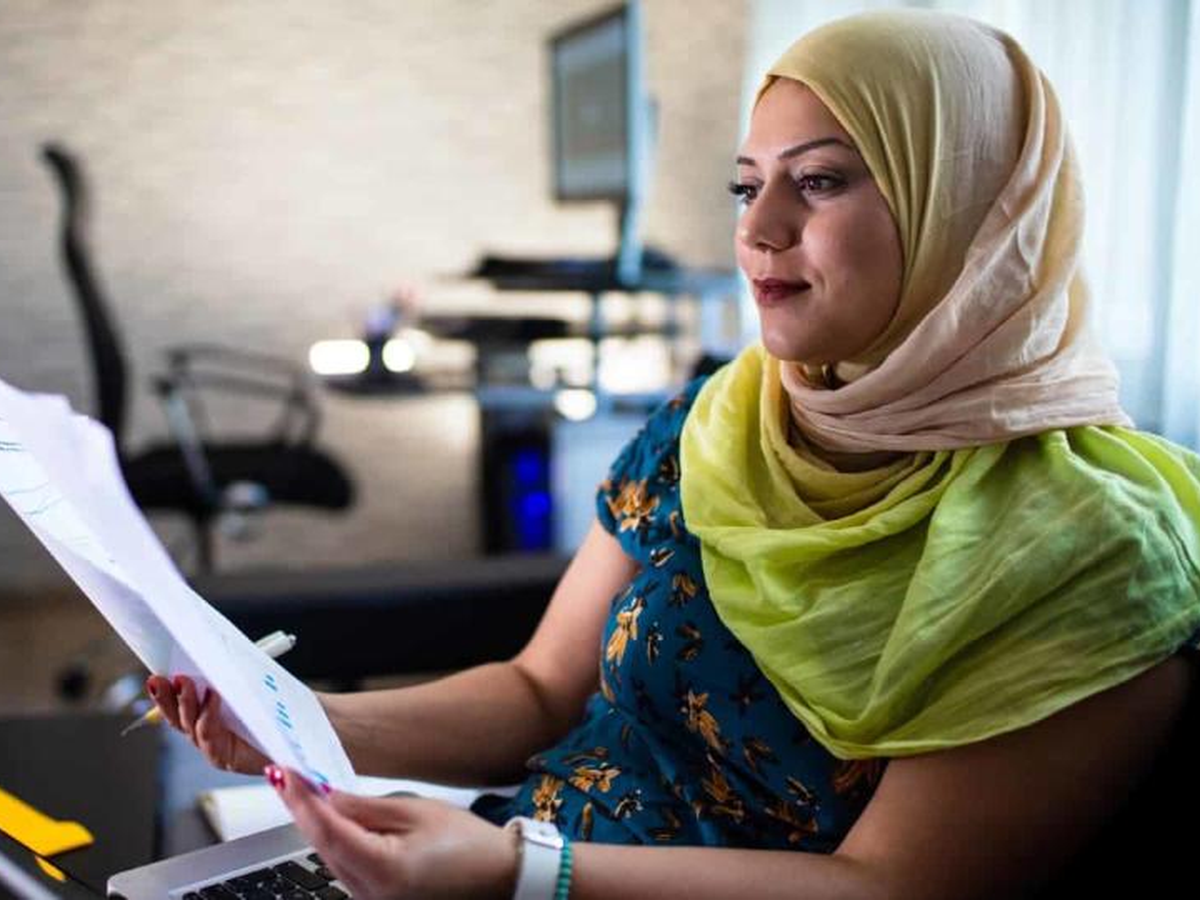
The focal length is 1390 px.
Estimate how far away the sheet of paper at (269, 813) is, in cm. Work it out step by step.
Edge pixels: (210, 829), (512, 789)
Physical size: about 26.8 cm
Size in the image = sqrt((512 - 210)^2 + (829 - 789)^2) = 305 px
Depth = focal length * physical size / size in the image = 1390 * 26.8 / 305 = 122.1 cm
